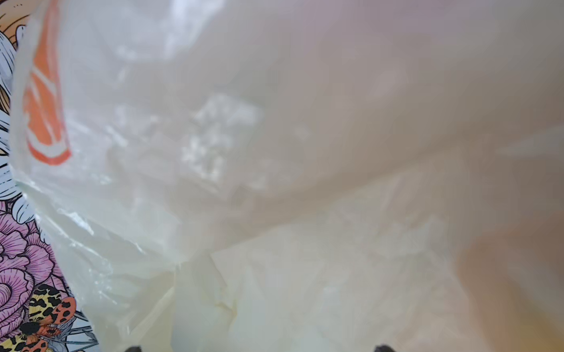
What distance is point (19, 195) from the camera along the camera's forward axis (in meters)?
0.36

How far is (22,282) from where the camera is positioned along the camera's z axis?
0.39m

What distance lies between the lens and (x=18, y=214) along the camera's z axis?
369 mm

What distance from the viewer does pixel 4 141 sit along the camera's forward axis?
1.128 ft

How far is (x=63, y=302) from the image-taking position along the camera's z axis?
0.44m

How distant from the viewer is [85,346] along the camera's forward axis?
482 mm

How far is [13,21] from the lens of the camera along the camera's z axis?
33.3 centimetres
